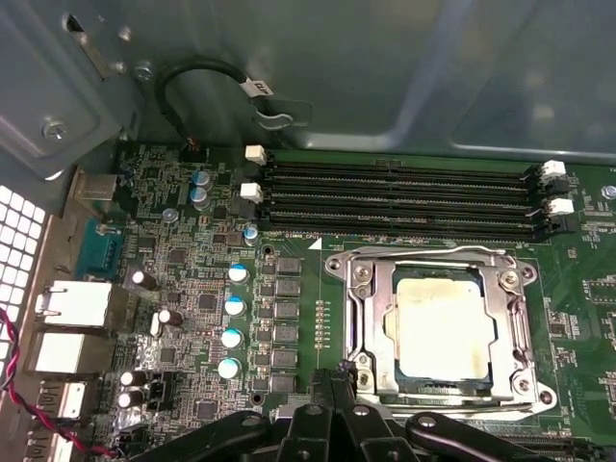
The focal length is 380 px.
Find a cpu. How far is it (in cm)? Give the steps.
Position in the image: (444, 326)
Edge pixels: (385, 329), (494, 329)
Span in the image = 494 - 385 = 109 px
Actual span ~ 5.0 cm
Depth = focal length * actual span / span in the image = 380 * 5.0 / 109 = 17.4 cm
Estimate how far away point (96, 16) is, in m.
0.124
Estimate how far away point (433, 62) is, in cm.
14.8
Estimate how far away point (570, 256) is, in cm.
19.0
